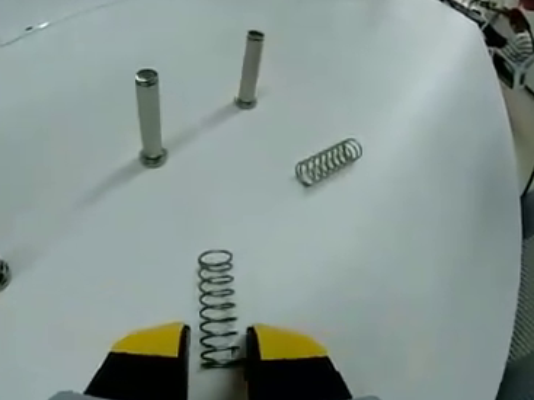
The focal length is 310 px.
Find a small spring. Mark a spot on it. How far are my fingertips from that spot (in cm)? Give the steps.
Where the fingertips would meet: pixel (233, 328), depth ~ 11.6 cm
Small spring: pixel (217, 313), depth ~ 12.6 cm
Ahead = object depth - fingertip depth = 12.6 - 11.6 = 1.0 cm
Right of the fingertips ~ -0.7 cm
Down from the fingertips ~ -0.3 cm
Total distance = sqrt(ahead**2 + right**2 + down**2) = sqrt(1.0**2 + (-0.7)**2 + (-0.3)**2) = 1.3 cm
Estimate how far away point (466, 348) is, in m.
0.114
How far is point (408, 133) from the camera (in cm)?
22.9
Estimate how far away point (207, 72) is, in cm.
25.1
